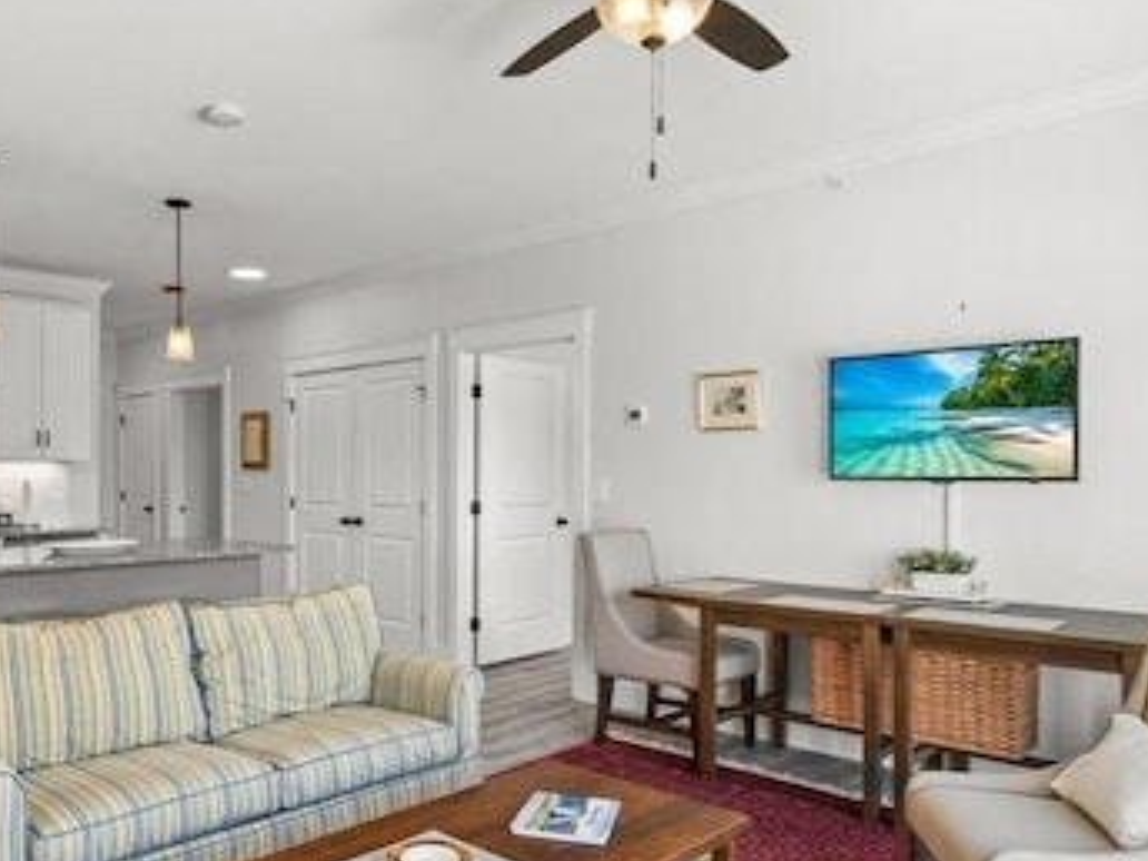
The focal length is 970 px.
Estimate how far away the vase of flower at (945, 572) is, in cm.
370.4
